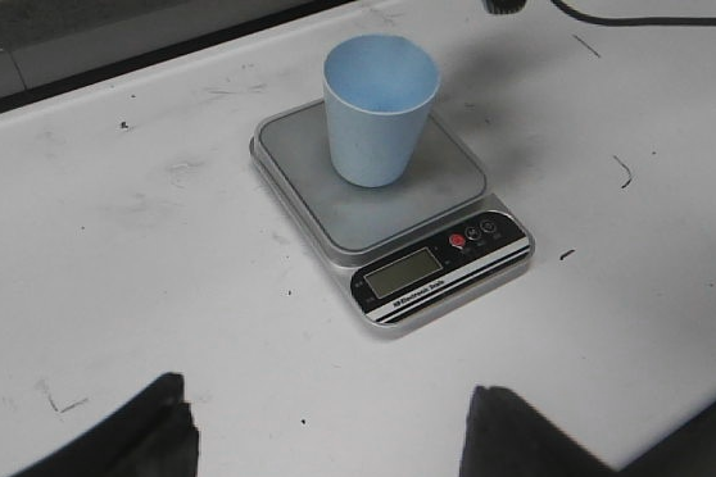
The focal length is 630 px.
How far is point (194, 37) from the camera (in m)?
0.591
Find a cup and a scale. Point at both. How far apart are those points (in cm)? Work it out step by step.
Cup: pixel (383, 80), depth ≈ 43.3 cm
Scale: pixel (411, 249), depth ≈ 45.0 cm
Difference in the image plane ≈ 11.7 cm
Depth difference = 45.0 − 43.3 = 1.7 cm
Straight-line distance = √(difference in the image plane² + depth difference²) = √(11.7² + 1.7²) = 11.8 cm
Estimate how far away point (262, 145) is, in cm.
47.7
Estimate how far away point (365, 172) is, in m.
0.440
